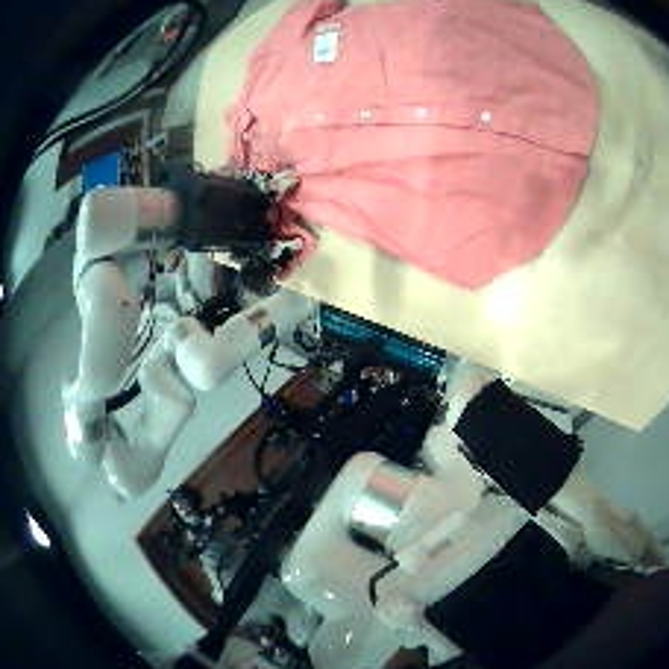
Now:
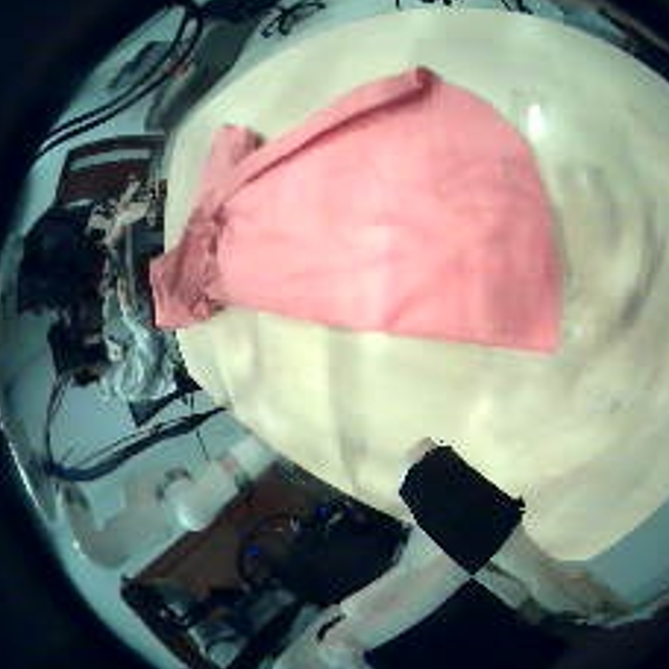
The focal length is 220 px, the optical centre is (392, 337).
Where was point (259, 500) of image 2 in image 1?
[283, 416]
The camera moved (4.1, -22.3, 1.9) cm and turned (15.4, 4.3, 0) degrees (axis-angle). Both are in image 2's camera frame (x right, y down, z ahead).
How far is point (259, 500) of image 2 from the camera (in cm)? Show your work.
Same point in image 1: (283, 416)
Lens distortion: too large to triangulate
Depth by eye ≈ 121.3 cm
